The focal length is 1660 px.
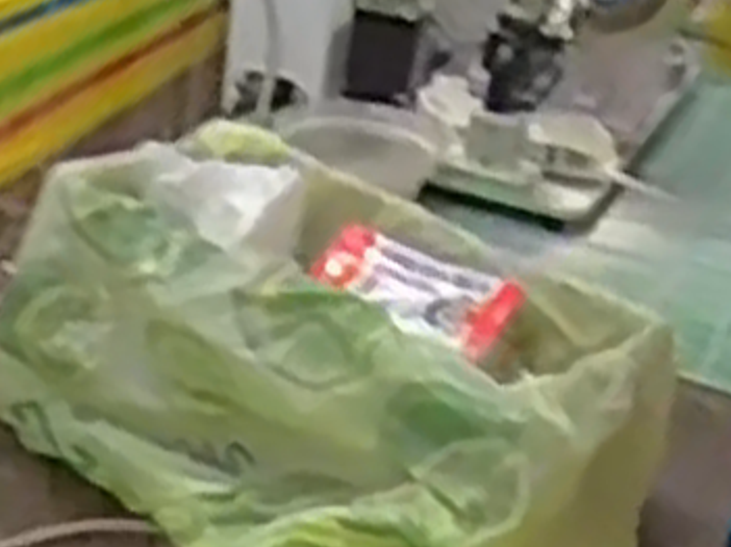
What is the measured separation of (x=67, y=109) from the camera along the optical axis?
3.348 feet

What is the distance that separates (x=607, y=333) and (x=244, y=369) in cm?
16.4

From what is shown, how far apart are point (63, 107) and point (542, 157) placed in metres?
0.29

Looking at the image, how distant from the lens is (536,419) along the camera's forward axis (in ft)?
1.92

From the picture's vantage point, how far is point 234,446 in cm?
66.8

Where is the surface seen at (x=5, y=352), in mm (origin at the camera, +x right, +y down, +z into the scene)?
(-151, 33, 689)

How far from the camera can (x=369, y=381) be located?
0.62 metres

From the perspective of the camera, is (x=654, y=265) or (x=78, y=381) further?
(x=654, y=265)

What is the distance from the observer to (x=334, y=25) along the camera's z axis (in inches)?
39.51

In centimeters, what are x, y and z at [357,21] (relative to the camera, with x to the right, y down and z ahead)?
(-0.5, -15.2, 101.0)

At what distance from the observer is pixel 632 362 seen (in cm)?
66.6

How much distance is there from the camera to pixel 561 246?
3.182 feet

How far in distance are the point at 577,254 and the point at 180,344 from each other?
0.36 m

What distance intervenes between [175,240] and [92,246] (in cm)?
3.4

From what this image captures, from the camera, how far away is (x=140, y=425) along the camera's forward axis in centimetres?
67.8

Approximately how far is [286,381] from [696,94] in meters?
0.66

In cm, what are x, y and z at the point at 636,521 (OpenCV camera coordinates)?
(11.4, 10.5, 70.0)

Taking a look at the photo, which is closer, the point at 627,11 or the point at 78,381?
the point at 78,381

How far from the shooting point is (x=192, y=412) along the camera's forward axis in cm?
67.0

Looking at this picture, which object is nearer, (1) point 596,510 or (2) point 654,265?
(1) point 596,510
